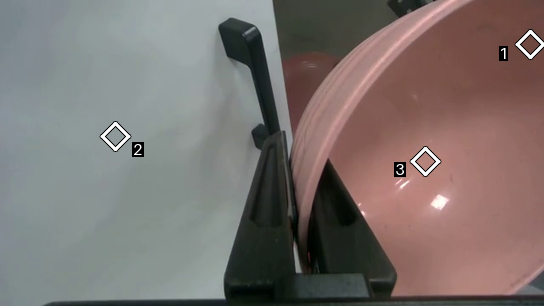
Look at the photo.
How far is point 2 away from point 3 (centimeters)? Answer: 15.5 cm.
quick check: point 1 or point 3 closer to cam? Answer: Point 1.
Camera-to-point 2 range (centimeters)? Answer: 12.1 cm.
